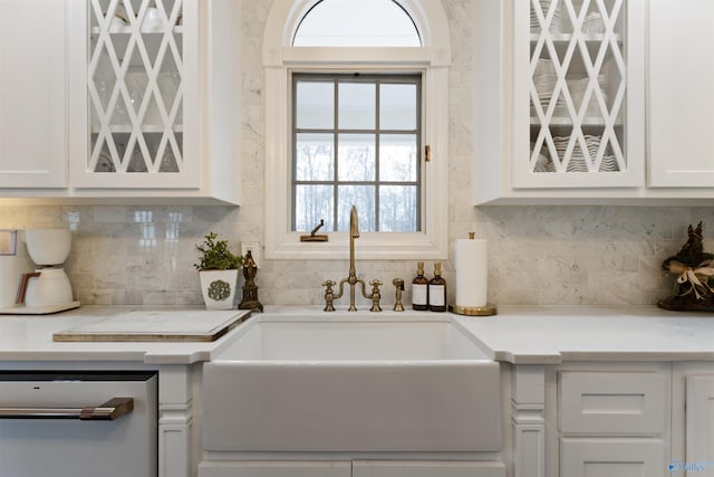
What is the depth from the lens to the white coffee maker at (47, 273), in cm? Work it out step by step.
Edge pixels: (50, 228), (47, 310)
True size across the line of sight ≈ 33.4 cm
Size in pixels = √((50 − 47)² + (310 − 228)²) = 82 px
Focal length ≈ 400 px
Depth = focal length × true size / size in pixels = 400 × 33.4 / 82 = 162.9 cm
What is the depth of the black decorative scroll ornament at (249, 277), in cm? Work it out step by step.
Edge pixels: (251, 250), (251, 311)
True size across the line of sight ≈ 25.2 cm
Size in pixels = 311 − 250 = 61 px
Depth = focal length × true size / size in pixels = 400 × 25.2 / 61 = 165.2 cm
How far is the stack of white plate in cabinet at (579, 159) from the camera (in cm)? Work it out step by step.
Edge pixels: (545, 166), (618, 164)
True size across the line of sight ≈ 26.6 cm
Size in pixels = √((618 − 545)² + (166 − 164)²) = 73 px
Depth = focal length × true size / size in pixels = 400 × 26.6 / 73 = 145.8 cm
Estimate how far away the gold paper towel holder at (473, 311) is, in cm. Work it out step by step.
Edge pixels: (448, 310), (497, 310)
True size across the line of sight ≈ 19.4 cm
Size in pixels = 497 − 448 = 49 px
Depth = focal length × true size / size in pixels = 400 × 19.4 / 49 = 158.4 cm
